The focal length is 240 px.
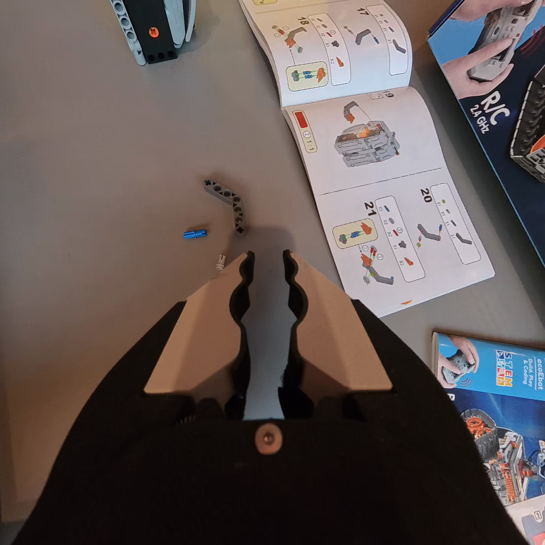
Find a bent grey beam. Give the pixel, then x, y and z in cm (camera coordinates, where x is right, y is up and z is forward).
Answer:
(230,203), at (-3.1, 5.1, 17.6)

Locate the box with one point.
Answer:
(509,84)

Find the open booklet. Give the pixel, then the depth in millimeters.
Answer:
(372, 151), 195 millimeters

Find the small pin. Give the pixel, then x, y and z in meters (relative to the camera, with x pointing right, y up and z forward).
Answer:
(194, 234), at (-0.055, 0.027, 0.167)

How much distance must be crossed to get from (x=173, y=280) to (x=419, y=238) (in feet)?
0.631

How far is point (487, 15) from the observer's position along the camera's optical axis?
0.172 m

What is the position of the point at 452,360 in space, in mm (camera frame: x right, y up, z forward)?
(130, -64, 169)

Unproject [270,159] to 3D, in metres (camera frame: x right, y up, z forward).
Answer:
(-0.002, 0.091, 0.191)

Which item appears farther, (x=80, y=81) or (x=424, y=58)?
(x=424, y=58)

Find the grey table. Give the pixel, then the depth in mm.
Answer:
(83,175), 172 mm

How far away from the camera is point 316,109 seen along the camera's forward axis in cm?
19.5

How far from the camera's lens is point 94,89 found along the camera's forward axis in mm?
185

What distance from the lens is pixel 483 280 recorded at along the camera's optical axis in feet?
0.624

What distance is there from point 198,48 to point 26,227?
19.5cm

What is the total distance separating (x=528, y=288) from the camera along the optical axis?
193mm

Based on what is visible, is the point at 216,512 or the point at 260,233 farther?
the point at 260,233

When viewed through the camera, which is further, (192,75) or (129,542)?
(192,75)

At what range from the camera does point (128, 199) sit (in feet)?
0.564

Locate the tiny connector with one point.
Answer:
(222, 261)

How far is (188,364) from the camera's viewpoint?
70mm

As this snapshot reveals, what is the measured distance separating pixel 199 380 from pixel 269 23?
0.274 metres

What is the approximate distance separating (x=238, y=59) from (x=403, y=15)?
0.582 ft

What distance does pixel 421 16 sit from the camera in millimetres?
239
